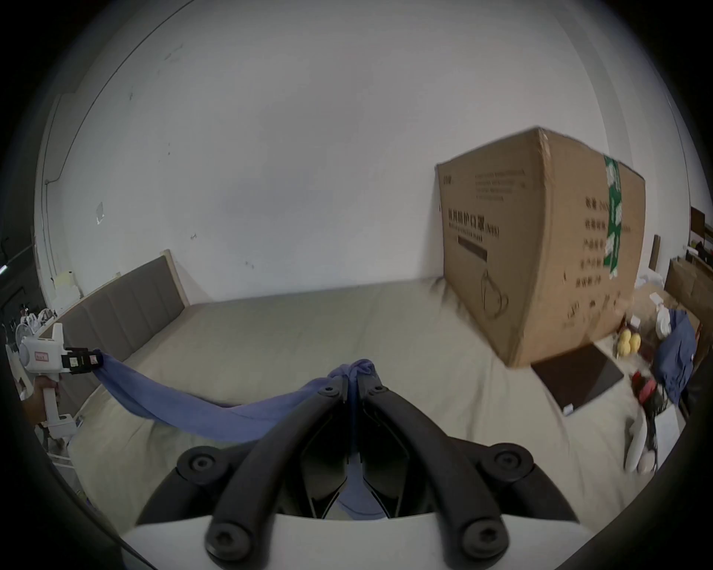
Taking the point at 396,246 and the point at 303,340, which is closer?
the point at 303,340

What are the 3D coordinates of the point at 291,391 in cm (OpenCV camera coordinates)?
(-14.8, 24.2, 42.7)

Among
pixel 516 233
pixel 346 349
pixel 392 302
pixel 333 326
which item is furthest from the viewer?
pixel 392 302

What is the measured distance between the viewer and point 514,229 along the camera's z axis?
338mm

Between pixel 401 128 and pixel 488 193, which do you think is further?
pixel 401 128

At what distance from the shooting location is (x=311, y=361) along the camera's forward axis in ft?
1.702

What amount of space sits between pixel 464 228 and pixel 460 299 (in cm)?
25.2

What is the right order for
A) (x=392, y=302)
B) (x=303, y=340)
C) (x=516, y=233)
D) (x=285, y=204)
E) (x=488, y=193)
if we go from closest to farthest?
(x=516, y=233), (x=488, y=193), (x=303, y=340), (x=392, y=302), (x=285, y=204)

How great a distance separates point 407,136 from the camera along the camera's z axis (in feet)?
2.294

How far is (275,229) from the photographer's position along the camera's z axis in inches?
34.91

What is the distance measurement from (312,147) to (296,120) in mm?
153

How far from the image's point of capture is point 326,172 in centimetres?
77.9

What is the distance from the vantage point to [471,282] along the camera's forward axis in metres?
0.602

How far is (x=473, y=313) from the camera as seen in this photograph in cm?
59.5

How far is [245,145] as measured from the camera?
0.726m

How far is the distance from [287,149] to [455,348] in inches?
37.26

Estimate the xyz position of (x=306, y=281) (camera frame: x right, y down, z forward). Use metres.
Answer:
(-0.237, -0.021, 0.978)

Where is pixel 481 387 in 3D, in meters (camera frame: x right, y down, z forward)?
(0.259, 0.213, 0.355)

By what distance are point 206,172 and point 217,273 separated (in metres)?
0.540

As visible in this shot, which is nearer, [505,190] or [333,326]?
[505,190]

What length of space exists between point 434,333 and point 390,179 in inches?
24.21

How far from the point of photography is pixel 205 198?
0.827 metres

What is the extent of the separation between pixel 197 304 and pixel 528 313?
1492 mm
